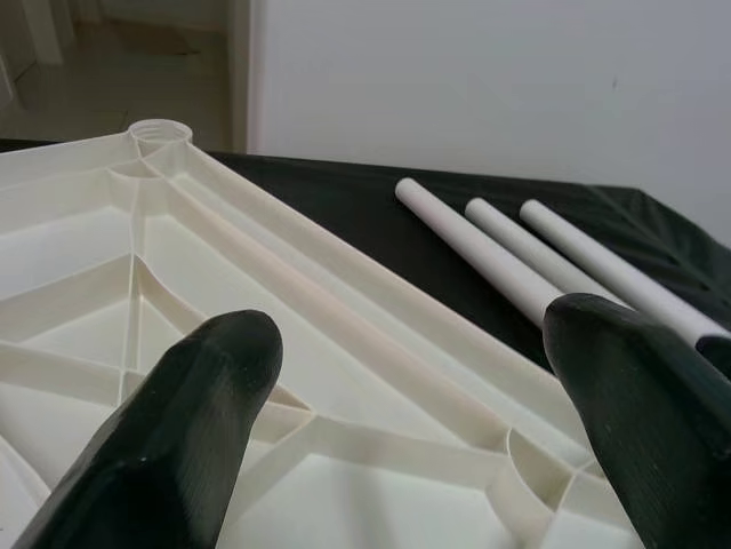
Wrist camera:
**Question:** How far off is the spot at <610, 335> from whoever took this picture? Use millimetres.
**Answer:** 78 millimetres.

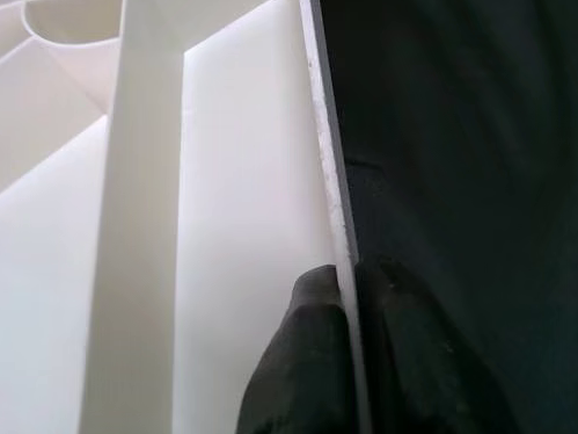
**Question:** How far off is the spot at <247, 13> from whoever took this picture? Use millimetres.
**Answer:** 195 millimetres.

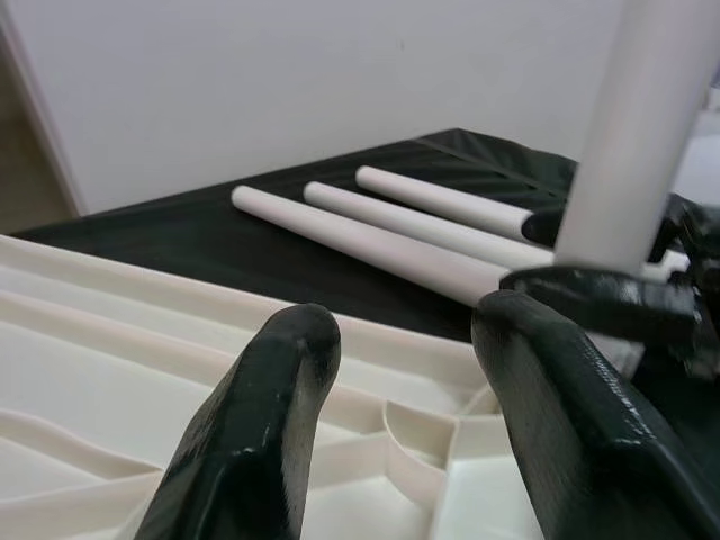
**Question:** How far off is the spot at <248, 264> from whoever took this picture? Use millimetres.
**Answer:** 380 millimetres.

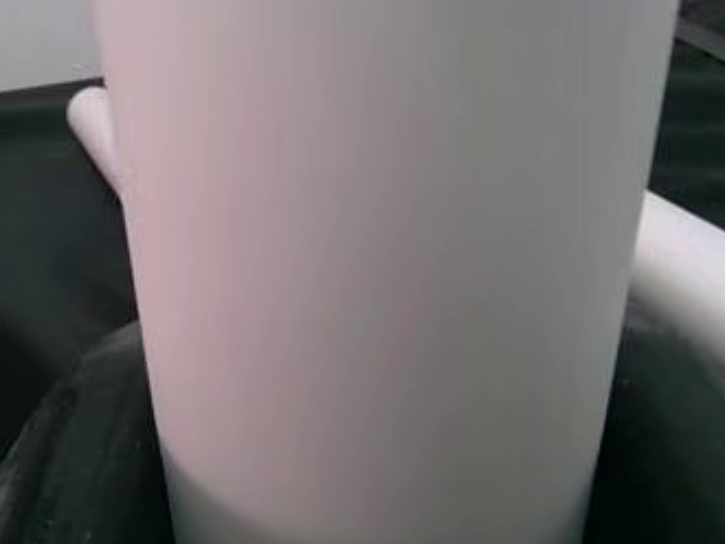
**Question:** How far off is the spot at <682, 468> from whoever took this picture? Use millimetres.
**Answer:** 63 millimetres.

